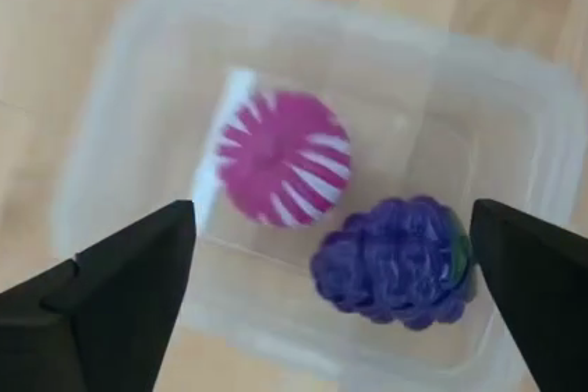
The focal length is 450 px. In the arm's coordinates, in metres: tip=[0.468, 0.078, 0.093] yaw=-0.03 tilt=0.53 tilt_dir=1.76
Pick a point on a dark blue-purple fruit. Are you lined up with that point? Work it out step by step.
Dark blue-purple fruit: at (392, 264)
Spot straight below the gripper: (345, 223)
Offset right in the picture: about 0.016 m
Offset up in the picture: about -0.015 m
Picture right, in the arm's axes = (cos(yaw), sin(yaw)) = (cos(-0.03), sin(-0.03)) = (1.000, -0.030)
Picture up, in the arm's axes = (-sin(yaw), cos(yaw)) = (0.030, 1.000)
Move = offset right * picture right + offset up * picture up = 0.016 * (1.000, -0.030) + (-0.015) * (0.030, 1.000) = (0.016, -0.015) m
Goal = tip + move = (0.468, 0.078) + (0.016, -0.015) = (0.484, 0.063) m
Length of the move = sqrt(0.016^2 + (-0.015)^2) = 0.022 m
Lined up (within 0.02 m)? 0.022 >= 0.02, so no
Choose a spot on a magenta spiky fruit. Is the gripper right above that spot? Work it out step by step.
Magenta spiky fruit: at (283, 159)
Spot straight below the gripper: (345, 223)
Offset right in the picture: about -0.023 m
Offset up in the picture: about 0.024 m
Picture right, in the arm's axes = (cos(yaw), sin(yaw)) = (cos(-0.03), sin(-0.03)) = (1.000, -0.030)
Picture up, in the arm's axes = (-sin(yaw), cos(yaw)) = (0.030, 1.000)
Move = offset right * picture right + offset up * picture up = -0.023 * (1.000, -0.030) + 0.024 * (0.030, 1.000) = (-0.022, 0.025) m
Goal = tip + move = (0.468, 0.078) + (-0.022, 0.025) = (0.446, 0.103) m
Length of the move = sqrt((-0.022)^2 + 0.025^2) = 0.033 m
Lined up (within 0.02 m)? 0.033 >= 0.02, so no
